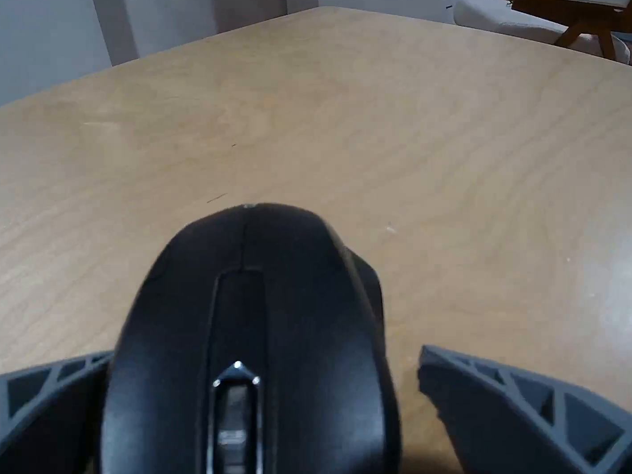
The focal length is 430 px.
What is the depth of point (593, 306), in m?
0.12
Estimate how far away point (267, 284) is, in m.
0.09
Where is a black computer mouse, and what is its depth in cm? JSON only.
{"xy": [247, 460], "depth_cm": 7.3}
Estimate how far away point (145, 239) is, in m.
0.17
